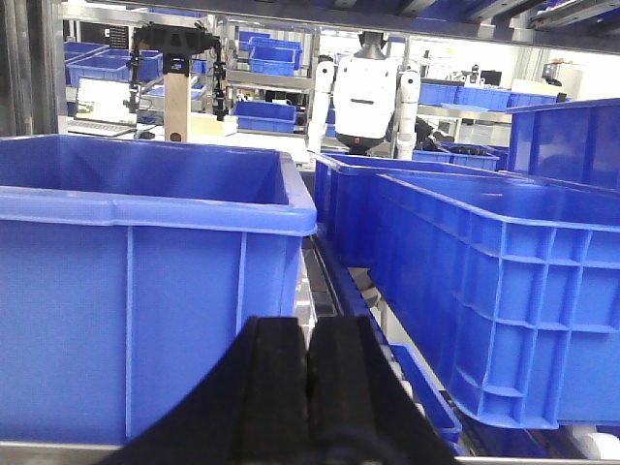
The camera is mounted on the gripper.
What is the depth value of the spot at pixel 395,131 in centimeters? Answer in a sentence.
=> It's 231.1cm away.
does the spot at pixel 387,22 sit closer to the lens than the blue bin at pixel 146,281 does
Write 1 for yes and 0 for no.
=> 0
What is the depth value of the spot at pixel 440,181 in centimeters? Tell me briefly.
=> Around 72.3cm.
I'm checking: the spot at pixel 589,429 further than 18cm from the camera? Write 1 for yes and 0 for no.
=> 1
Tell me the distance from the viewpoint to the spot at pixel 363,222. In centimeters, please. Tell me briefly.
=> Somewhere near 76.3cm.
